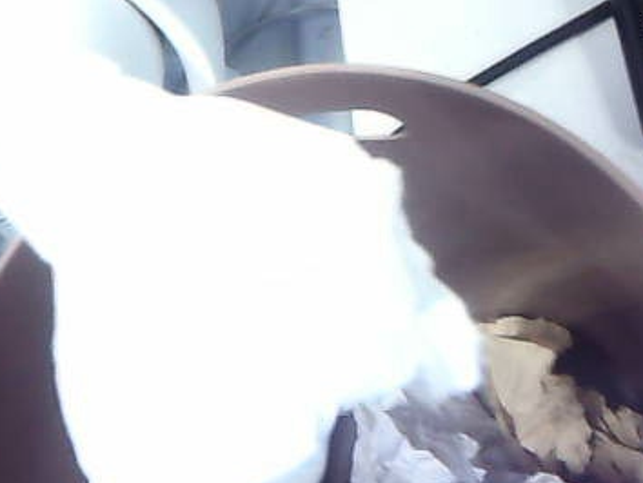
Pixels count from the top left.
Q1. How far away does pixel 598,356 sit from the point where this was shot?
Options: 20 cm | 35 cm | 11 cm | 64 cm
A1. 35 cm

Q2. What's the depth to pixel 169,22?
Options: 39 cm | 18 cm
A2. 39 cm

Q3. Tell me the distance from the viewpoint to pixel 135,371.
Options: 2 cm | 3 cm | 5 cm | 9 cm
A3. 9 cm

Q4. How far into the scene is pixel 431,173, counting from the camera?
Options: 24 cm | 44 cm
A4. 24 cm

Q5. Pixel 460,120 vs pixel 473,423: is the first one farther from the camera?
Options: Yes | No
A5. No

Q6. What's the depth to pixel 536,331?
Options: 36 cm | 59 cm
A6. 36 cm

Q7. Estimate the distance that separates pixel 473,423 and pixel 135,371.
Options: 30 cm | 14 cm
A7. 30 cm

